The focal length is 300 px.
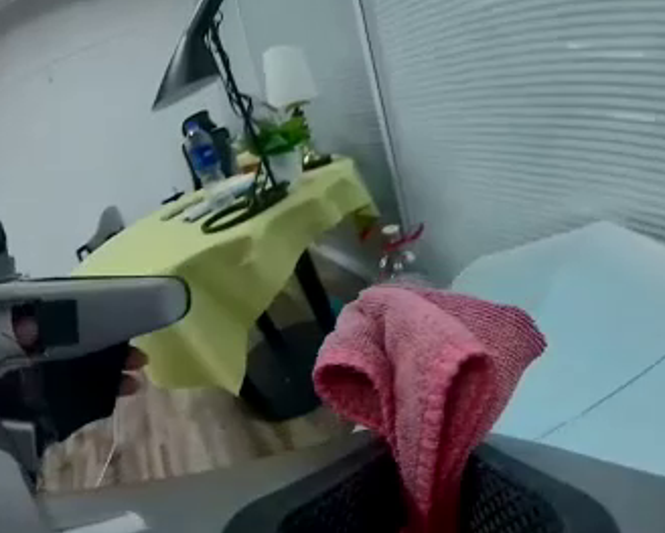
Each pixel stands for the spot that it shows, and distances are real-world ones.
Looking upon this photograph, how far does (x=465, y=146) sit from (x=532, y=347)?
33.34 inches

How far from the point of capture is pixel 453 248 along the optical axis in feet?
3.38

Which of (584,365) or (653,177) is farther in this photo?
(653,177)

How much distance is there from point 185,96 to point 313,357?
109.9 centimetres

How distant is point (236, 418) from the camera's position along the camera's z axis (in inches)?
49.57

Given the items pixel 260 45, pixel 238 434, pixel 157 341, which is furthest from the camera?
pixel 260 45

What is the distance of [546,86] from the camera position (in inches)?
19.61

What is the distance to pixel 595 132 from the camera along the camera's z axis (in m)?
0.45

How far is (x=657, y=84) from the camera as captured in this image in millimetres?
295

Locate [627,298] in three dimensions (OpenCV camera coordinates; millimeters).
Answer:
(396, 46, 292)

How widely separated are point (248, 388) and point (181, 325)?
649 mm

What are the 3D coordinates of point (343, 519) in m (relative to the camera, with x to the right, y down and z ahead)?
(-0.001, 0.064, 0.066)

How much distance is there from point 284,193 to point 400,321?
2.357 ft

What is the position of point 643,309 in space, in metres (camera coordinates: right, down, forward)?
(0.400, 0.058, 0.266)

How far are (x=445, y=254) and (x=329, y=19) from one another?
3.322 feet

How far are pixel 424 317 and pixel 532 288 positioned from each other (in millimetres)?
440

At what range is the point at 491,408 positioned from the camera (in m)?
0.07

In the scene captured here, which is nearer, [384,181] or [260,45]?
[384,181]

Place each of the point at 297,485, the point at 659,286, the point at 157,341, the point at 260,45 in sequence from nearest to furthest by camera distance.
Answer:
1. the point at 297,485
2. the point at 659,286
3. the point at 157,341
4. the point at 260,45

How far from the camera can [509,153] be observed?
26.12 inches

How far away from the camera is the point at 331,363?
97 mm

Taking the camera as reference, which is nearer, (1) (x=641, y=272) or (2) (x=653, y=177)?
(1) (x=641, y=272)

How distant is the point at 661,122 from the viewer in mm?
318
